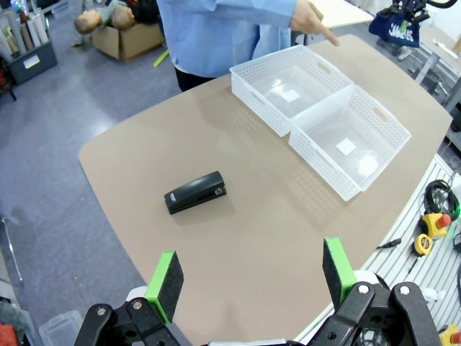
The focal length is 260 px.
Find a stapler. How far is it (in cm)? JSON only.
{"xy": [196, 192], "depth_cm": 47.5}
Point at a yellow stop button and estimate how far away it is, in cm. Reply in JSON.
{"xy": [432, 220], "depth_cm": 63.3}
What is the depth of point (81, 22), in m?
1.651
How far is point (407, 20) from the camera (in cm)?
51.0
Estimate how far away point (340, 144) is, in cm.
62.7
